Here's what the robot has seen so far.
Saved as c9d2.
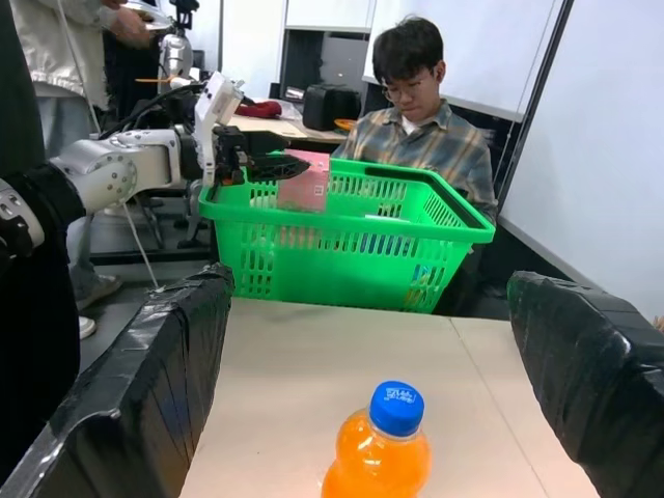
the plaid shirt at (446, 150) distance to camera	47 inches
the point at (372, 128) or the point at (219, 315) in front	the point at (219, 315)
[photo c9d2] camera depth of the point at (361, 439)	9 inches
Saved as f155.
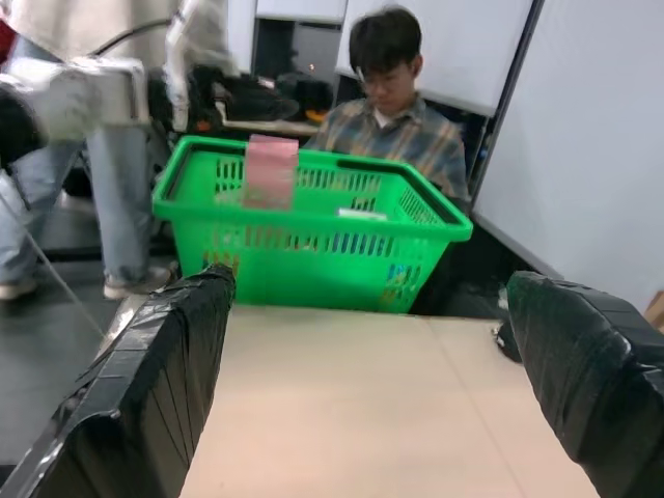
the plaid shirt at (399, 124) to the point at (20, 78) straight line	41 inches
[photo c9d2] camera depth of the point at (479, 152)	45 inches
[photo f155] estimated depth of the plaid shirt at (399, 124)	48 inches
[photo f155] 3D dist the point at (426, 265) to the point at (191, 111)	14 inches
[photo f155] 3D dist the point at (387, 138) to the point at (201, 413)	48 inches
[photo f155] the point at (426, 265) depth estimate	22 inches
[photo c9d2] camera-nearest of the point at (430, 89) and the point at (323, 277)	the point at (323, 277)
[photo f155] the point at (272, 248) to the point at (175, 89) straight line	9 inches
